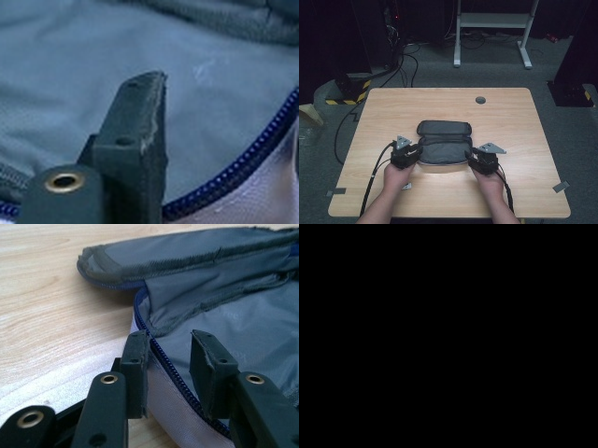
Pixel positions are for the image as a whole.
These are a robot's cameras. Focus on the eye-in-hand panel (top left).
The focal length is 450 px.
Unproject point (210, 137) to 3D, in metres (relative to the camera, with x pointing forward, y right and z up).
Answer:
(0.139, 0.019, -0.008)

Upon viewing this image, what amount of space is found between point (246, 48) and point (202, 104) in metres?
0.029

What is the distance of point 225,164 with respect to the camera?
12.8 centimetres

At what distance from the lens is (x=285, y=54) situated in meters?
0.157

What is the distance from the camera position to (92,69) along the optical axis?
174mm

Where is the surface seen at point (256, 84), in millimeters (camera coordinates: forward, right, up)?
(152, 37, 10)

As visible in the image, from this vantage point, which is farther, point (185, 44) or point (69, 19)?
point (69, 19)

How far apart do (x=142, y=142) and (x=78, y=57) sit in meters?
0.113

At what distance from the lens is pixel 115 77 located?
169mm

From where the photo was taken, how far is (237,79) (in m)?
0.155

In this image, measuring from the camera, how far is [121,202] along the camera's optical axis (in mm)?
74

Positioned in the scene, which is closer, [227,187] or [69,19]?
[227,187]

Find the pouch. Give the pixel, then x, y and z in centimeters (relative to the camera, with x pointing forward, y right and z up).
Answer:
(17, 67), at (18.2, -5.1, 1.8)

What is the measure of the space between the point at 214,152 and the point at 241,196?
0.156ft

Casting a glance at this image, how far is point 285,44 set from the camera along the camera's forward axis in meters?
0.160

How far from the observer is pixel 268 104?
5.72 inches

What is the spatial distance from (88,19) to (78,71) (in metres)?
0.029
